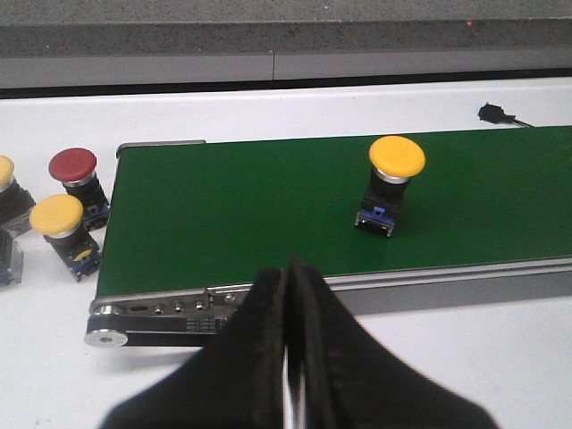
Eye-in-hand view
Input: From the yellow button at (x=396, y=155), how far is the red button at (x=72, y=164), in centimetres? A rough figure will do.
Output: 27 centimetres
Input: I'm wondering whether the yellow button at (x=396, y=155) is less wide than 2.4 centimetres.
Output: no
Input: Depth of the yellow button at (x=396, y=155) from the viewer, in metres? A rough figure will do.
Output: 0.31 metres
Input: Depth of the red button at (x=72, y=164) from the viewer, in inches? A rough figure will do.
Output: 15 inches
